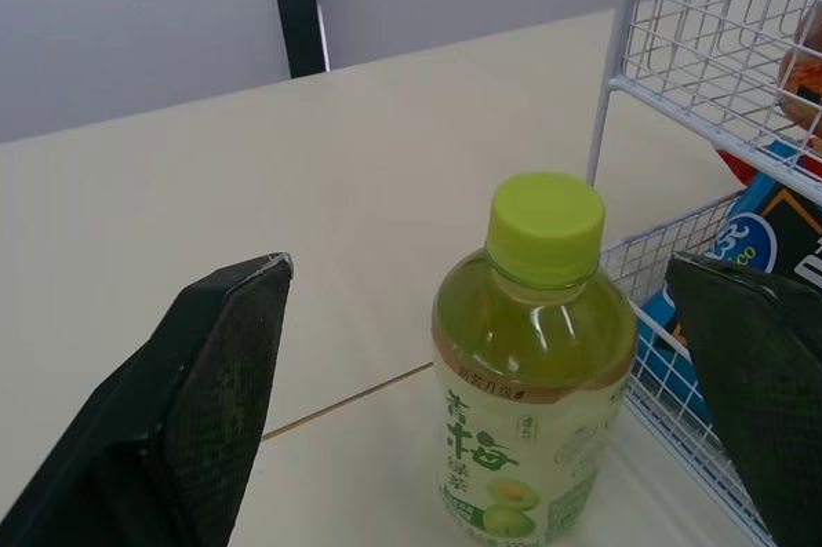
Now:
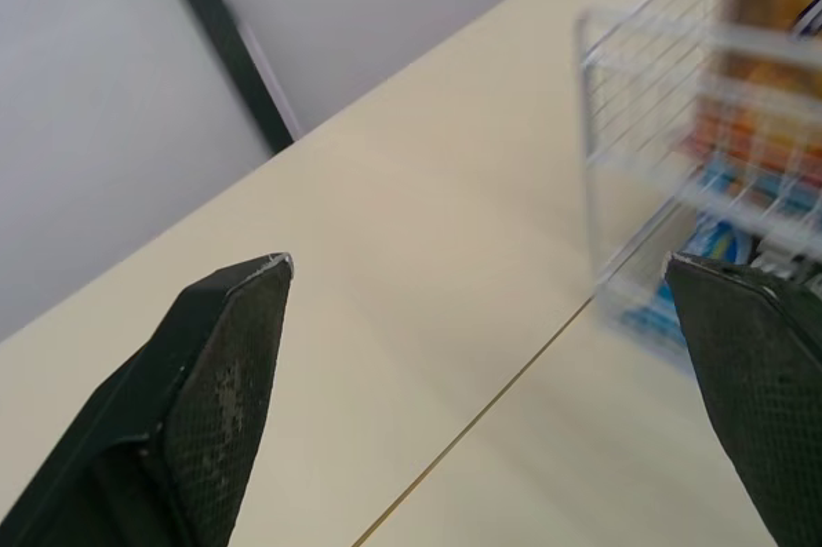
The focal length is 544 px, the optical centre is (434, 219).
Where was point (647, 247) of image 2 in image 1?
[650, 255]
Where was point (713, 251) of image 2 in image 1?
[733, 255]
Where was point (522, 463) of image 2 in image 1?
[413, 448]
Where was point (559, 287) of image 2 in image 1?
hidden
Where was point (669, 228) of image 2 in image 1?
[683, 242]
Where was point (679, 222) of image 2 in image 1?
[696, 240]
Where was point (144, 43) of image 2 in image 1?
out of view
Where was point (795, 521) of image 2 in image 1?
on the gripper
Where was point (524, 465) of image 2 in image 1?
[415, 450]
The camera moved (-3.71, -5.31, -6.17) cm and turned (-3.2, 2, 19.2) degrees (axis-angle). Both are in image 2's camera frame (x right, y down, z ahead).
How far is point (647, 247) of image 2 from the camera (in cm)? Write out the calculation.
Match in image 1: (650, 255)
Lens distortion: small
With the camera's turn undone = (650, 255) rotated by (3.2, -2, -19.2) degrees = (624, 156)
Parallax in y = 156 − 247 = -91 px
Pixels from centre = 156 − 219 = -63 px
Depth = (focal length × move down − pixels from centre × move ahead) / parallax = (544 × (-5.31) − (-63) × (-6.17)) / (-91) = (-2888.64 − 388.71) / (-91) = -3277.35 / (-91) = 36.0 cm
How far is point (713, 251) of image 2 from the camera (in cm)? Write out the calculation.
Match in image 1: (733, 255)
Lens distortion: small
With the camera's turn undone = (733, 255) rotated by (3.2, -2, -19.2) degrees = (700, 129)
Parallax in y = 129 − 251 = -122 px
Pixels from centre = 129 − 219 = -90 px
Depth = (focal length × move down − pixels from centre × move ahead) / parallax = (544 × (-5.31) − (-90) × (-6.17)) / (-122) = (-2888.64 − 555.3) / (-122) = -3443.94 / (-122) = 28.2 cm
